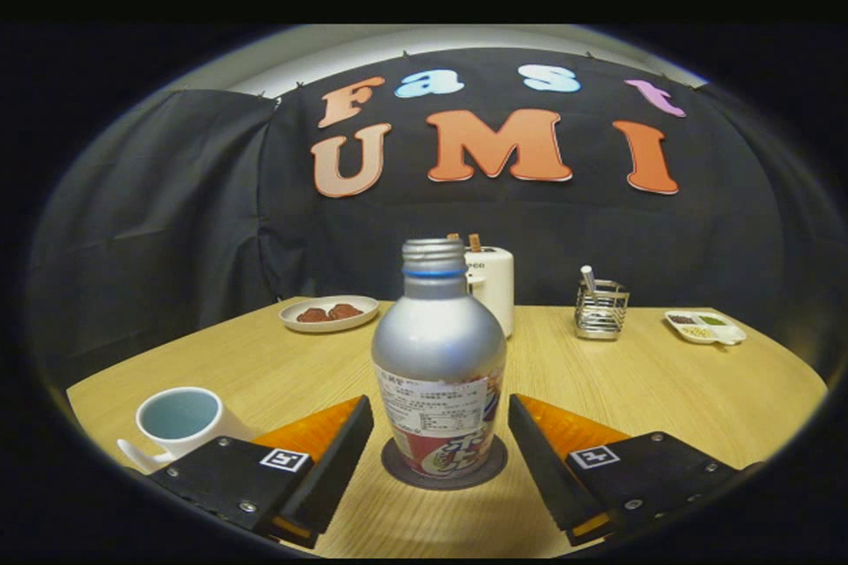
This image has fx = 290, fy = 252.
<question>Let me know the depth of the white container. [centimetres]</question>
<answer>39.6 cm</answer>
<question>Pick the farther one: the wooden table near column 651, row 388 or the dark round coaster.</question>
<answer>the wooden table</answer>
<question>Determine the physical width of the silver metal bottle. [centimetres]</question>
<answer>6.7 cm</answer>
